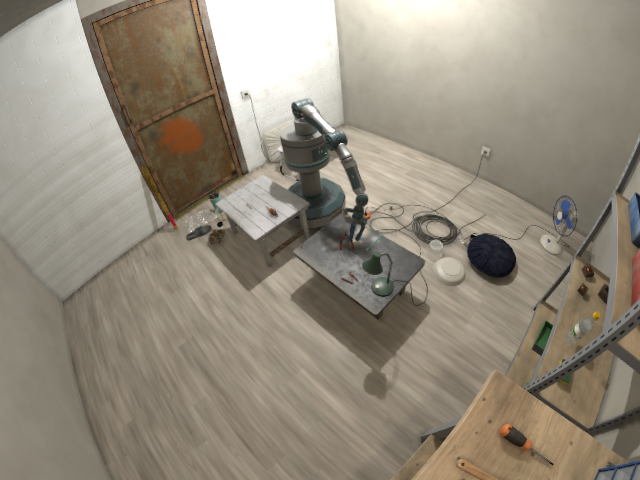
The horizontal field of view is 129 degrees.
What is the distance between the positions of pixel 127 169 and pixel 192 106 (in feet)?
2.638

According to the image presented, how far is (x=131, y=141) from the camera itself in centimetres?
192.3

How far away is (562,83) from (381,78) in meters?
1.906

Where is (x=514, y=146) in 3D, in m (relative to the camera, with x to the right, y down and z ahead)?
(1.787, -0.859, 2.095)

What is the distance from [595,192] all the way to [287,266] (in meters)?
2.740

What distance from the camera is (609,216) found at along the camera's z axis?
1.589 metres

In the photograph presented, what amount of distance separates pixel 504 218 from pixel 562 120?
1.038m

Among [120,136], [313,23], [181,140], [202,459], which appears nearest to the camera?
[202,459]

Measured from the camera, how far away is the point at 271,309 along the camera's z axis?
1.820 metres

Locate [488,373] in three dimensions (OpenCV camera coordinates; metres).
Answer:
(0.988, 0.782, 1.339)

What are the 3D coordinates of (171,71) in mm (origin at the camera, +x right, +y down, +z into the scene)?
(-1249, -1417, 1876)

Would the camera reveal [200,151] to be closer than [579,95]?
No

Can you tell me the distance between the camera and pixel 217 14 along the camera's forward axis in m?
1.804

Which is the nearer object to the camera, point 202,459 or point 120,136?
point 202,459

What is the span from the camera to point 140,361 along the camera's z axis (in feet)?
5.187

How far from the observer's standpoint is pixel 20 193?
52.32 inches

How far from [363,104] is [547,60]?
2.199m

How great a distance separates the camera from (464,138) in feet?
8.116

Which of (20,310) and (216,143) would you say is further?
(216,143)

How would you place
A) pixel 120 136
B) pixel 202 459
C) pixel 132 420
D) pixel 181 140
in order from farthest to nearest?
pixel 181 140 > pixel 120 136 > pixel 132 420 > pixel 202 459

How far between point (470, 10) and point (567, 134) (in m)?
1.315

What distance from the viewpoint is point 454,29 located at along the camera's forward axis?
182.8 centimetres

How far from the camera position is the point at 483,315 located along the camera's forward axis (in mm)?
1602
